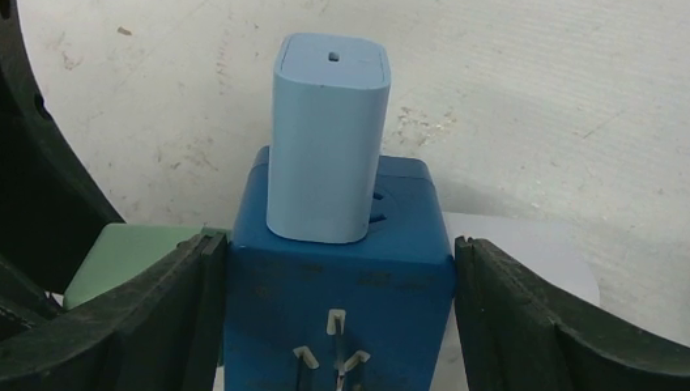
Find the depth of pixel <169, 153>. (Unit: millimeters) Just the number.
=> 298
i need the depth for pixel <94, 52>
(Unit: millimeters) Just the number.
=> 337
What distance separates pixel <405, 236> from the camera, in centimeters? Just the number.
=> 14.9
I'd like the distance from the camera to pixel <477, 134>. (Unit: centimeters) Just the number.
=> 24.2
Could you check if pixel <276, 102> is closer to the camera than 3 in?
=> nope
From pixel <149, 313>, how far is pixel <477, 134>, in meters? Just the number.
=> 0.179
